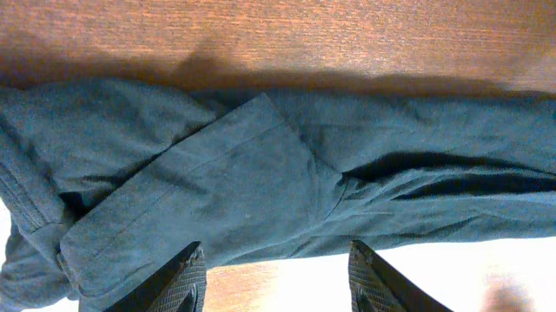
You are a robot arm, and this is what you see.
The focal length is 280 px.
Query: Is the navy garment at pixel (274,173) on the gripper's line, within 10 mm?
[A] No
[B] Yes
Result: A
Query: Along the gripper's pointing direction, would the navy garment at pixel (274,173) lie beyond a 61 mm advance?
[A] No
[B] Yes
Result: B
